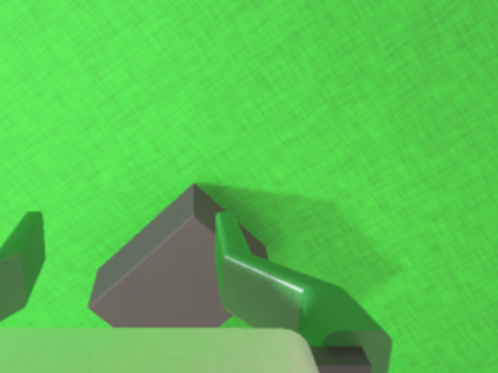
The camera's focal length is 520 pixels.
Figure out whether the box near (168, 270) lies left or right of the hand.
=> right
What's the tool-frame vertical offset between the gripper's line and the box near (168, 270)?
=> down by 55 mm
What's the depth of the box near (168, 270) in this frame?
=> ~231 mm
